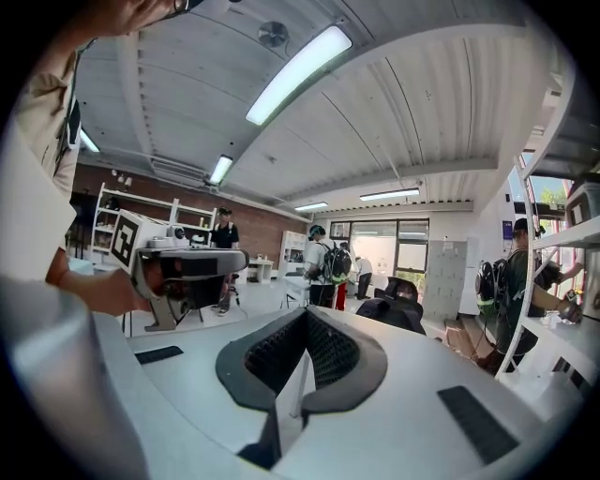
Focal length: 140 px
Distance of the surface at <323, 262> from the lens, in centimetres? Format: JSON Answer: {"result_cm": 168.9}
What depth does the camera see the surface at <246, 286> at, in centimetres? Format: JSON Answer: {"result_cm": 382.1}
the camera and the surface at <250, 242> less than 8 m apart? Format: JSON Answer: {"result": true}
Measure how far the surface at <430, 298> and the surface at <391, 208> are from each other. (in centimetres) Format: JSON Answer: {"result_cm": 275.3}
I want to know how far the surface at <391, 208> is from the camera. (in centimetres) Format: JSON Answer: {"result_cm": 393.0}
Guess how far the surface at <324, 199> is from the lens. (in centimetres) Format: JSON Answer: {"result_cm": 444.9}
